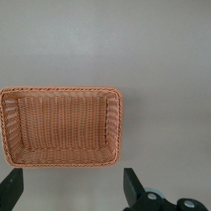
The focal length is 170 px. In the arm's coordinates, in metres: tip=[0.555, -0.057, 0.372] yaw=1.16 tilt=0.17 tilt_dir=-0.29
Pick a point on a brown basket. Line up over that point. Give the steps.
Brown basket: at (59, 127)
Spot straight below the gripper: (78, 97)
Gap right in the picture ≈ -0.063 m
Gap up in the picture ≈ -0.098 m
Picture right, in the arm's axes = (cos(yaw), sin(yaw)) = (cos(1.16), sin(1.16)) = (0.399, 0.917)
Picture up, in the arm's axes = (-sin(yaw), cos(yaw)) = (-0.917, 0.399)
Move = gap right · picture right + gap up · picture up = -0.063 · (0.399, 0.917) + (-0.098) · (-0.917, 0.399) = (0.065, -0.097) m
Goal = tip + move = (0.555, -0.057) + (0.065, -0.097) = (0.620, -0.154) m
Distance to move = √(0.065² + (-0.097)²) = 0.117 m
Lined up before the move (within 0.02 m)? 0.117 ≥ 0.02, so no
